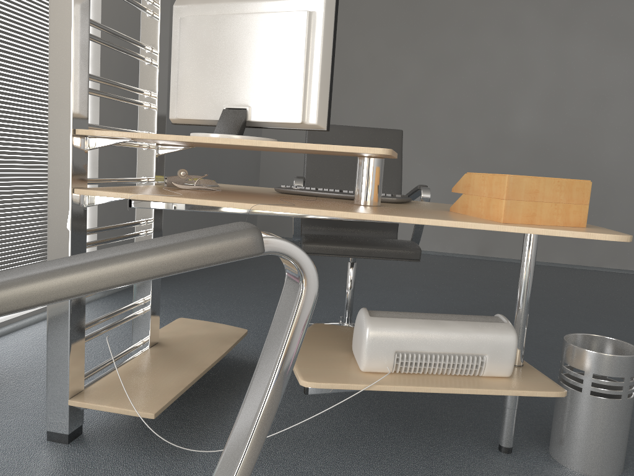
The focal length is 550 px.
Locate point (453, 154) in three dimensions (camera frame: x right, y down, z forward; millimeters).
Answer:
(1411, -867, 5673)

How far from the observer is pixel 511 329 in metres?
1.53

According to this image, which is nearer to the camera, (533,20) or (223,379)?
(223,379)

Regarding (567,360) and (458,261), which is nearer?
(567,360)

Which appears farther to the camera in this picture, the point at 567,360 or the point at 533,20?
the point at 533,20

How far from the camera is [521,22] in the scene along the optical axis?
5.41m

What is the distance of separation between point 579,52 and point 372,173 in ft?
15.6

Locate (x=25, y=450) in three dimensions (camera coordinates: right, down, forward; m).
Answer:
(-0.81, 0.59, 1.52)

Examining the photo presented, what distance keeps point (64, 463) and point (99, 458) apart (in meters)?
0.09

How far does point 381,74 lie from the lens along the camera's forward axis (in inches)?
225

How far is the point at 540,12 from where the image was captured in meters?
5.37

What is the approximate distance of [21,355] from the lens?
2.21 m

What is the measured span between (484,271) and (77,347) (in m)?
4.08

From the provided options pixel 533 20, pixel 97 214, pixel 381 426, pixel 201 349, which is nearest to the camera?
pixel 381 426

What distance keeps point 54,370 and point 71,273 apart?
1369 mm

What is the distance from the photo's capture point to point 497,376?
154 cm

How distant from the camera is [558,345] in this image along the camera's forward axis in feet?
9.39

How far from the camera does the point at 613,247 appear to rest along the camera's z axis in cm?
548

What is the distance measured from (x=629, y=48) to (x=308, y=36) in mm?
5020

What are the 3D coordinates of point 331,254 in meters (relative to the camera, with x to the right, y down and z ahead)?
(0.06, 0.07, 2.21)

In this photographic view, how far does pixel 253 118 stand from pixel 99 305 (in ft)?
6.31

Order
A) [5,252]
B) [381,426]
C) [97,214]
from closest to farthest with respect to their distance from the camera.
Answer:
[381,426] < [5,252] < [97,214]

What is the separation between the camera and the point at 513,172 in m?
5.58
